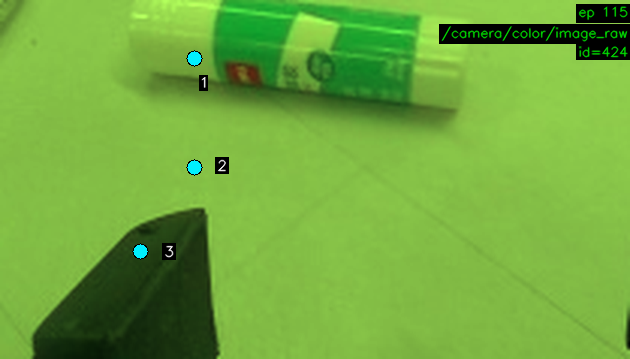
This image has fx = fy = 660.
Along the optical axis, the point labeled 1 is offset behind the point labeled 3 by 10.4 centimetres.
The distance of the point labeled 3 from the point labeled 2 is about 9.8 centimetres.
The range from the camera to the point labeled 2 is 18.5 centimetres.
